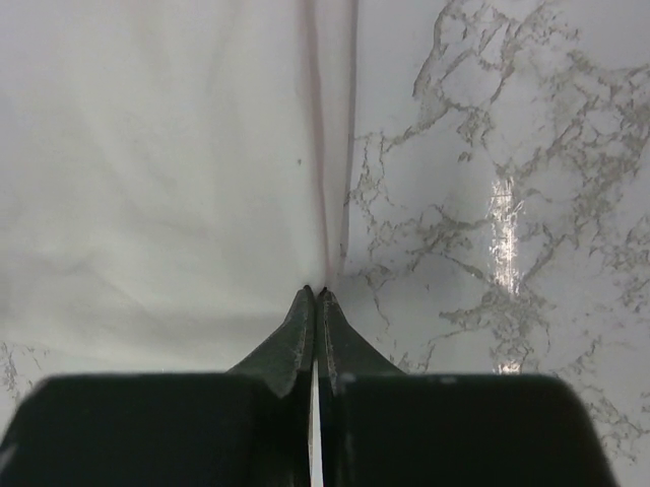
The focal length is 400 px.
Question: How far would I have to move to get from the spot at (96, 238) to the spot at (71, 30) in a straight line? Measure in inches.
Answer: 3.2 inches

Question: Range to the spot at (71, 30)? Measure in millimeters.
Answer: 153 millimeters

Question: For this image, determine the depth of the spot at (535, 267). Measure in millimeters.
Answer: 130 millimeters

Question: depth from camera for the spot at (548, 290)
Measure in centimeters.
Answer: 13.0 centimeters

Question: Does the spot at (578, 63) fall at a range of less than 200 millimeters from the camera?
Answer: Yes

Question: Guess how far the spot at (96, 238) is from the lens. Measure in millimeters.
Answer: 168 millimeters

